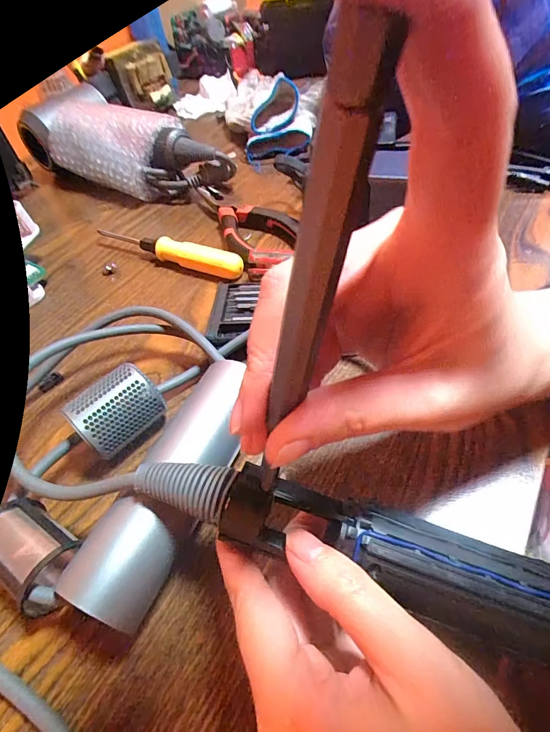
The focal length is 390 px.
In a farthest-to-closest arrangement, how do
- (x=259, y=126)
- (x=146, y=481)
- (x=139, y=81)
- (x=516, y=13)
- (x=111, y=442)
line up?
(x=139, y=81) > (x=259, y=126) > (x=516, y=13) > (x=111, y=442) > (x=146, y=481)

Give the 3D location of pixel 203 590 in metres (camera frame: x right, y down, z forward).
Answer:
(-0.033, 0.103, 0.180)

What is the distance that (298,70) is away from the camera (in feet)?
2.586

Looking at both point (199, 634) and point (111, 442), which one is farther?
point (111, 442)

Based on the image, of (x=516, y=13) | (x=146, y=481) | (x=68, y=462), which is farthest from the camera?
(x=516, y=13)

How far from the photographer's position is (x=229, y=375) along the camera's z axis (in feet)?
0.698

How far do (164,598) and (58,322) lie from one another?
0.746 ft

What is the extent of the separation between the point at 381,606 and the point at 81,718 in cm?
13.1

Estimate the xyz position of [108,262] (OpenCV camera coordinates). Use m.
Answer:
(-0.150, -0.094, 0.356)

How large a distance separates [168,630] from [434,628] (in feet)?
0.359

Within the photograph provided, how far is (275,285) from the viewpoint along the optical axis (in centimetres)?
10.8

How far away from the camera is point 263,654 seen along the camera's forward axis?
0.382 ft

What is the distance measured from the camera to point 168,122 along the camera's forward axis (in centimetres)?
39.6

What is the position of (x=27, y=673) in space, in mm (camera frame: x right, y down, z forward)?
(-105, 130, 167)

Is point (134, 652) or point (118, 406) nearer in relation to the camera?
point (134, 652)

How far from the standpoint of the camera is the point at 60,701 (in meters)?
0.159

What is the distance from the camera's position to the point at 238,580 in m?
0.139

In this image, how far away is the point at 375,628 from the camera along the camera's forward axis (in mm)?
116

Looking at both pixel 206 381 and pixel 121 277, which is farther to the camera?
pixel 121 277

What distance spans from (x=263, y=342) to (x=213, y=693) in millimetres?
147

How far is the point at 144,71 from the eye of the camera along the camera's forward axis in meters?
0.544

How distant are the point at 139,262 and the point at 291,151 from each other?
22.7 centimetres

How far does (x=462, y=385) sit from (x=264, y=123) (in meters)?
0.445
